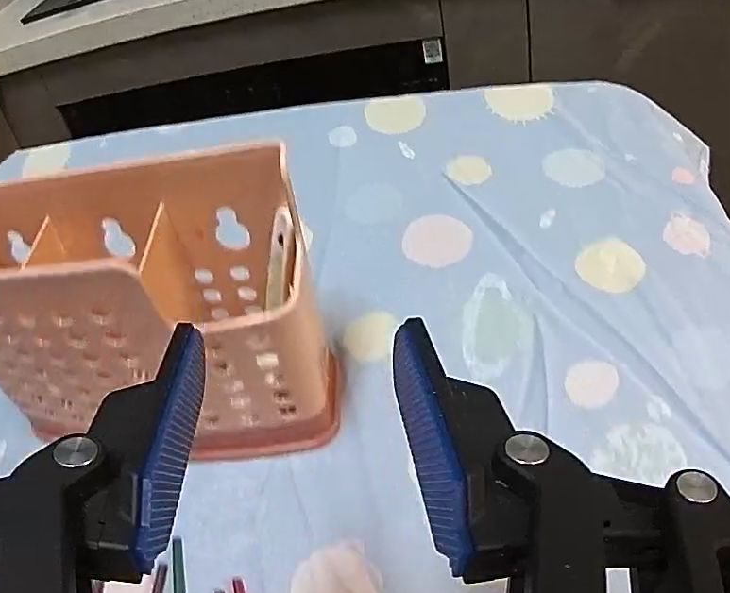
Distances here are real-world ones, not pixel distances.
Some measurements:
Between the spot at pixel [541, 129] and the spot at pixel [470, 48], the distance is 35.6 centimeters.
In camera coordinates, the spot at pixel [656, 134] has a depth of 43.1 centimeters.
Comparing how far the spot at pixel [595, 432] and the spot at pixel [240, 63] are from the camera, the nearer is the spot at pixel [595, 432].
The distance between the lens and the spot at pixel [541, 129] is 45.1 centimeters.
